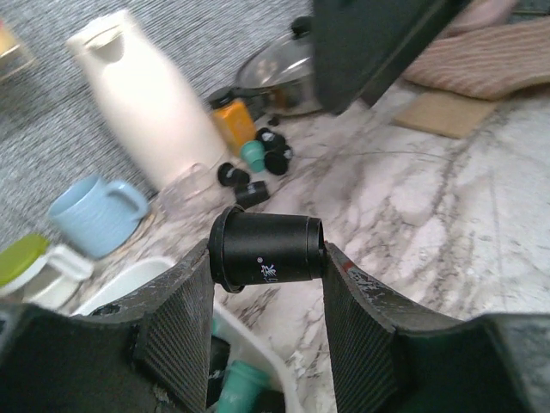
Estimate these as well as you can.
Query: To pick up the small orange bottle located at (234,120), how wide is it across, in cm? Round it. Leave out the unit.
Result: 5
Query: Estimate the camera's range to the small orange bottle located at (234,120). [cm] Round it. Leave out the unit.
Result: 49
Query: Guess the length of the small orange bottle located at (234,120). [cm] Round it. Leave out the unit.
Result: 9
